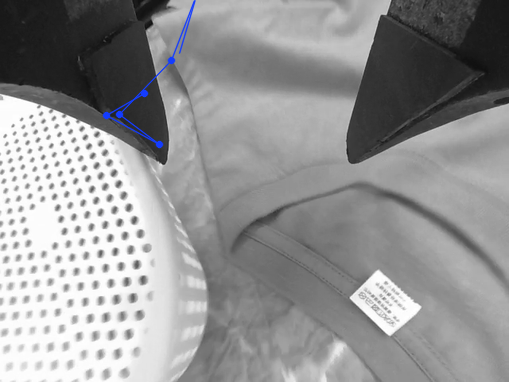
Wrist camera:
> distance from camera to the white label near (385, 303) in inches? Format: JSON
{"estimate_in": 6.3}
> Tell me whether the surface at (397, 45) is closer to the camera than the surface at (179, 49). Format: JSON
{"estimate": true}
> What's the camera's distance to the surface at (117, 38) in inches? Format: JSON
{"estimate_in": 3.6}
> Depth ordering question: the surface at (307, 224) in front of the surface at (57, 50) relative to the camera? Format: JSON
{"estimate": false}
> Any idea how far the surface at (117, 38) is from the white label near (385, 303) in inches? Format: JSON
{"estimate_in": 6.5}
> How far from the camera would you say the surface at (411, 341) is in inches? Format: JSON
{"estimate_in": 6.0}
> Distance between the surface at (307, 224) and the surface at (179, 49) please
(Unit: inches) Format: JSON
{"estimate_in": 7.9}
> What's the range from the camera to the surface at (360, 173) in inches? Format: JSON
{"estimate_in": 7.5}
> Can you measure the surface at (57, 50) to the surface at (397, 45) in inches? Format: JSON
{"estimate_in": 3.8}
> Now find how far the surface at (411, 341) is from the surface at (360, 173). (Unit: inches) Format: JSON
{"estimate_in": 3.7}
